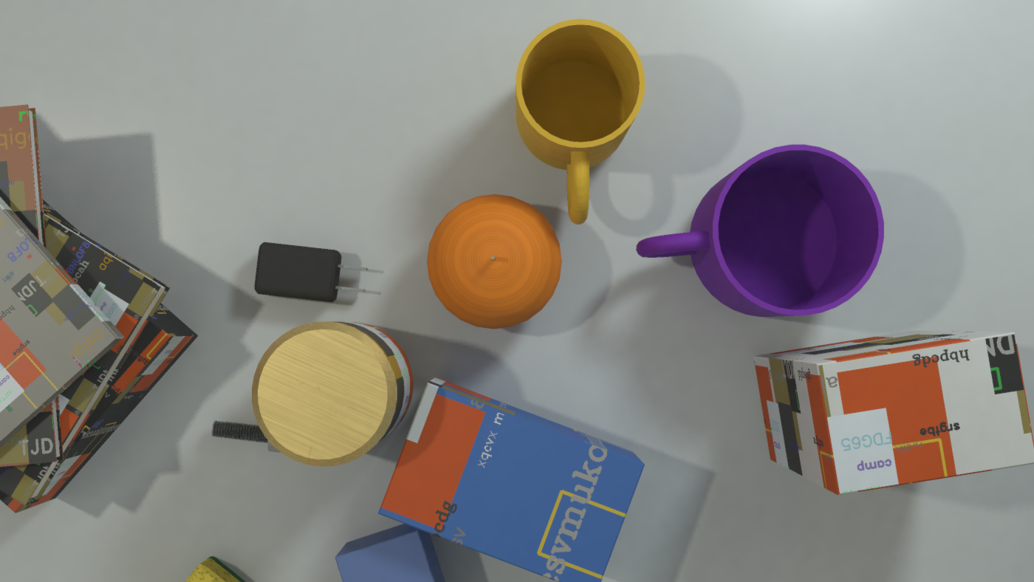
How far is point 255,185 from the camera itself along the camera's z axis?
0.735 meters

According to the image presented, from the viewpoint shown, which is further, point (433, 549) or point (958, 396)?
point (433, 549)

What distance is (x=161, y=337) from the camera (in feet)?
2.207

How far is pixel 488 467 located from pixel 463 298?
9.3 cm

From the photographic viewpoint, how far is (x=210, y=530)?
72.9 centimetres

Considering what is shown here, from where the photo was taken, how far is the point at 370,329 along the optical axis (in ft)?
2.226

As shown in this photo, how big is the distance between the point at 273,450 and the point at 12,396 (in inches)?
5.92

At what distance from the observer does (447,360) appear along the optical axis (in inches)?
28.83

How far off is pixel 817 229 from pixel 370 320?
272 millimetres

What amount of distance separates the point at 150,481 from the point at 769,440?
36.8cm

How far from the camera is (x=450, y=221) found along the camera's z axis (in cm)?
67.9

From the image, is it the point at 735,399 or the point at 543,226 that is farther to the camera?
the point at 735,399

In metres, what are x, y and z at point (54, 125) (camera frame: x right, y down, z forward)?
(-0.278, -0.099, 0.736)

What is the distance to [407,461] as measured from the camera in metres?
0.662

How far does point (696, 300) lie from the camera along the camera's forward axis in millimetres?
733

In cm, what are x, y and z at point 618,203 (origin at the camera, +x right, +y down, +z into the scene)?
(6.1, -5.2, 73.5)

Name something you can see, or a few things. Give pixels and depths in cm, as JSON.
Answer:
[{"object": "mug", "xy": [783, 233], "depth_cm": 73.0}, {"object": "box", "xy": [512, 484], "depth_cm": 66.1}]

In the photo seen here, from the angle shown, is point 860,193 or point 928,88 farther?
point 928,88
